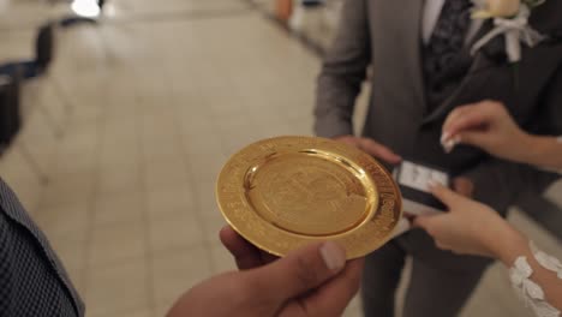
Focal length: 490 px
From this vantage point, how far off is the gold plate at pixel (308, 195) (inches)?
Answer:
16.0
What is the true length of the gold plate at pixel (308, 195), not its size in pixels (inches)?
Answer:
6.1
